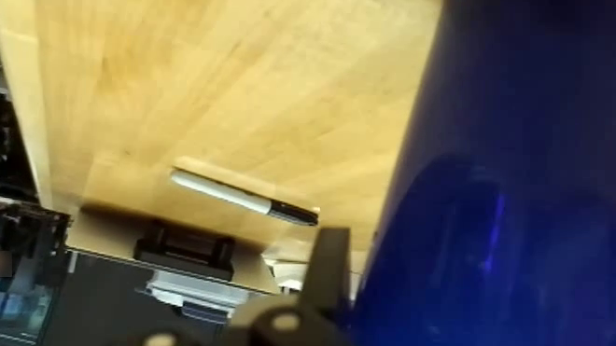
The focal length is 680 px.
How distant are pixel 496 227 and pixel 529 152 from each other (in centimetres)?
1.7

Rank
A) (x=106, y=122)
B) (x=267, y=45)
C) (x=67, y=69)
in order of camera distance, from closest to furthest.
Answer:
(x=267, y=45) < (x=67, y=69) < (x=106, y=122)

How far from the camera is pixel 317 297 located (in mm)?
126

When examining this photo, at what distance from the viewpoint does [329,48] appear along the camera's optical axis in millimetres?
237

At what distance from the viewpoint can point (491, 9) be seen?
15.2 cm

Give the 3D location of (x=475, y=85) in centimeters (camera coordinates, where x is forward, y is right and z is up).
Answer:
(14.7, 3.7, 1.9)

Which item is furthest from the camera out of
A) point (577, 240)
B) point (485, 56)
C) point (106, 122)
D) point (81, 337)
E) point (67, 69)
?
point (81, 337)

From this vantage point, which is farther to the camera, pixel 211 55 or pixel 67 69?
pixel 67 69

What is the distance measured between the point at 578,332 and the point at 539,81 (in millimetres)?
52

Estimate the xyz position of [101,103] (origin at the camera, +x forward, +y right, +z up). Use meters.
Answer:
(0.395, -0.111, 0.038)

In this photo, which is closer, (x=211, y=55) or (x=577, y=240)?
(x=577, y=240)

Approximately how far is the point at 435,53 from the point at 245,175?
0.36 meters

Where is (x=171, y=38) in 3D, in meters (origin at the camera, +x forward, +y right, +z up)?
(0.267, -0.050, 0.050)

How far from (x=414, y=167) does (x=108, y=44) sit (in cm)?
17.9

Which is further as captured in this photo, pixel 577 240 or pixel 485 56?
pixel 485 56

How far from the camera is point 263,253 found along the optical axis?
3.634 feet

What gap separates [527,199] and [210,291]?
1091 millimetres

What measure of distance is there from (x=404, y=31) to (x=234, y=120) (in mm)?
172

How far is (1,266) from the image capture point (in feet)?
15.04

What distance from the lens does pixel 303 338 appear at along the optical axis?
0.11 m

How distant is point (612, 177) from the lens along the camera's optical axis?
0.425 feet

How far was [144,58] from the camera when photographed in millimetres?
298

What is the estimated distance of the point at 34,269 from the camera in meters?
4.65
